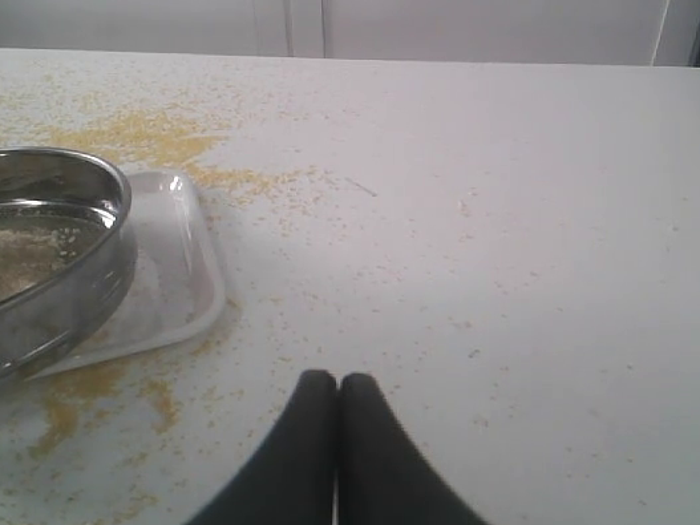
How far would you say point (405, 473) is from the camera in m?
0.08

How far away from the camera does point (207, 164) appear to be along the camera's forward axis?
529mm

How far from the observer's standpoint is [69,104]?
62.4 cm

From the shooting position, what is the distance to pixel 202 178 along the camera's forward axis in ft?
1.68

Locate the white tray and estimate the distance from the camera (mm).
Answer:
[191, 262], 421 mm

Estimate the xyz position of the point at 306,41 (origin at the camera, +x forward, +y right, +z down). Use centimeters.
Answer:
(106.1, -7.2, -36.0)

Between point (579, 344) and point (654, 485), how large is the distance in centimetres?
8.5

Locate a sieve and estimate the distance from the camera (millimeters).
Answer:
(81, 269), 329 millimeters

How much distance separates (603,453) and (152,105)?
0.50m

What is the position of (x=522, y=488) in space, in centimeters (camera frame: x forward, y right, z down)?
(29.1, 7.5, 9.8)

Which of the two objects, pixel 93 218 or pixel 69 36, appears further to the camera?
pixel 69 36

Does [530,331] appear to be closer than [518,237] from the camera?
Yes

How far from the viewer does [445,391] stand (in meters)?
0.34

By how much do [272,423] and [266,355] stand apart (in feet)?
0.15

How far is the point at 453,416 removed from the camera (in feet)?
1.06

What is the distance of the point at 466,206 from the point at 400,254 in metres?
0.07

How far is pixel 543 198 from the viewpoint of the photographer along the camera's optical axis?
473mm

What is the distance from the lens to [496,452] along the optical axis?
0.31 m

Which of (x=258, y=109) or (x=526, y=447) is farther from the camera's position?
(x=258, y=109)
